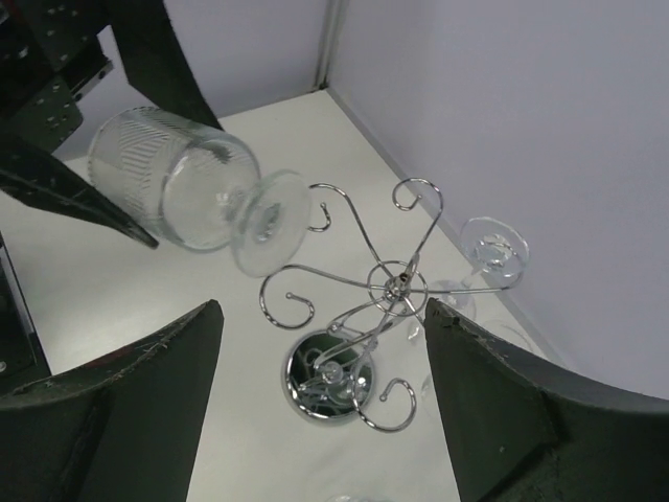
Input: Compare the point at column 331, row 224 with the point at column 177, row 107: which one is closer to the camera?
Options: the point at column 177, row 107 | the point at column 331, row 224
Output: the point at column 177, row 107
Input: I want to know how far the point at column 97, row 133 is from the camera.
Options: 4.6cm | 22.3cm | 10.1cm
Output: 22.3cm
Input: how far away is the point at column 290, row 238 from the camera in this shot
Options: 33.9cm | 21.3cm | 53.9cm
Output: 21.3cm
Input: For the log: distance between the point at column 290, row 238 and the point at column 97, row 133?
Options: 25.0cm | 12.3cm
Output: 12.3cm
